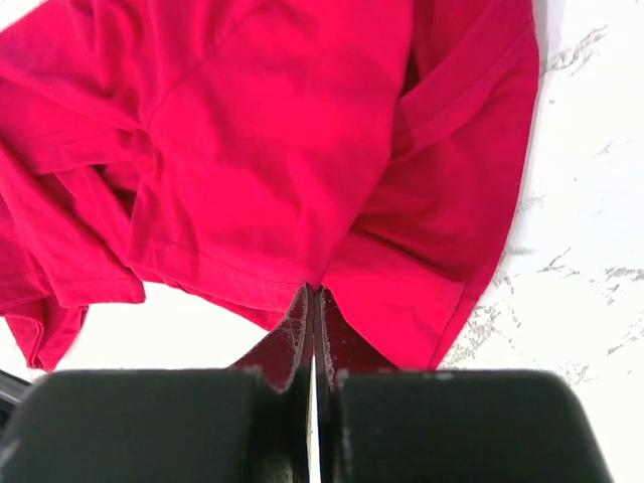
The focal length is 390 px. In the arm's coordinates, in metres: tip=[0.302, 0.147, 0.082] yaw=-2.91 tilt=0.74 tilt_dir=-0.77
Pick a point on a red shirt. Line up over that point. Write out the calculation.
Red shirt: at (231, 151)
Going straight down, the gripper lands at: (367, 255)
Error right in the image ≈ -0.070 m
Error up in the image ≈ 0.051 m
Image right, in the arm's axes = (cos(yaw), sin(yaw)) = (cos(-2.91), sin(-2.91)) = (-0.973, -0.230)
Image up, in the arm's axes = (-sin(yaw), cos(yaw)) = (0.230, -0.973)
Move = error right × image right + error up × image up = -0.070 × (-0.973, -0.230) + 0.051 × (0.230, -0.973) = (0.080, -0.034) m
Goal = tip + move = (0.302, 0.147) + (0.080, -0.034) = (0.382, 0.113) m
Length of the move = √(0.080² + (-0.034)²) = 0.087 m
Lined up to begin with (within 0.02 m)? 0.087 ≥ 0.02, so no
